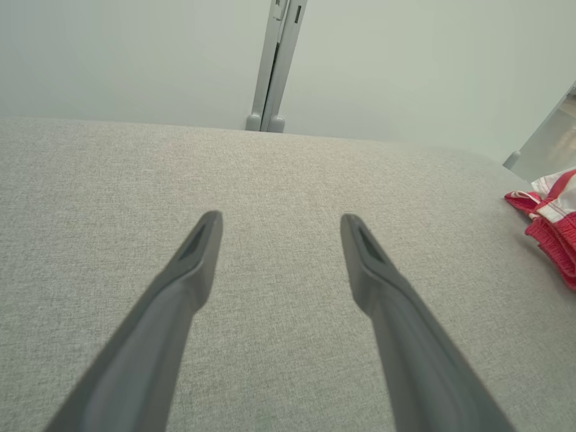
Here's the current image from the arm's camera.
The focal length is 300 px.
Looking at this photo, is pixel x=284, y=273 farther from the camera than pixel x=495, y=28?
No
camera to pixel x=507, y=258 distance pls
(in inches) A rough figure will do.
14 inches
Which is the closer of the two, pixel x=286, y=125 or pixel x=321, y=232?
Pixel x=321, y=232
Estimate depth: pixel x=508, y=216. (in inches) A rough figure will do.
17 inches
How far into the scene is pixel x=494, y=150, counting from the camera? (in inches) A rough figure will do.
44 inches
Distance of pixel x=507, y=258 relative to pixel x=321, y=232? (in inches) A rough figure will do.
9 inches
